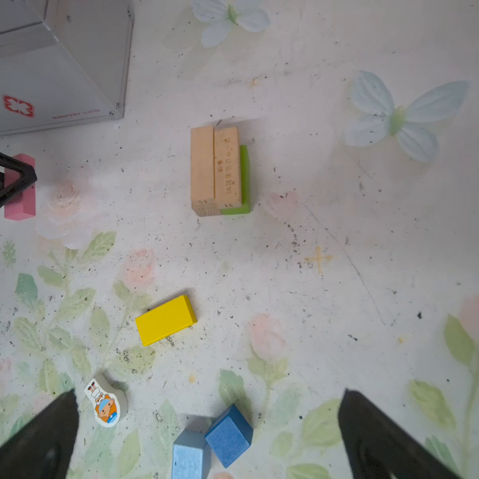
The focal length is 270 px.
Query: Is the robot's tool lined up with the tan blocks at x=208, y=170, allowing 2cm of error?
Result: No
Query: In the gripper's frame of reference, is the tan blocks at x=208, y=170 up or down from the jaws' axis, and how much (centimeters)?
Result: Up: 3.6cm
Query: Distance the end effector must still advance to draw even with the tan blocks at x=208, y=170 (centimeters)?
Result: Approximately 21.2cm
